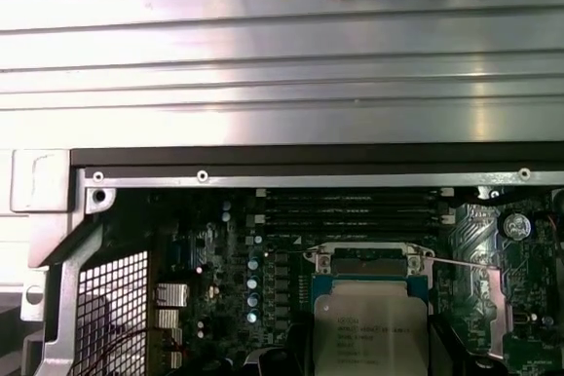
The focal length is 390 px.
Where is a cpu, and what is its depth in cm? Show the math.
Pixel: (370, 328)
Edges: (314, 326), (428, 326)
Size in pixels = 428 − 314 = 114 px
Physical size ≈ 4.3 cm
Distance from the camera = focal length × physical size / size in pixels = 390 × 4.3 / 114 = 14.7 cm
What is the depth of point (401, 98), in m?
0.338
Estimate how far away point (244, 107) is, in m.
0.344
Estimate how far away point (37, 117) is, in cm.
35.4
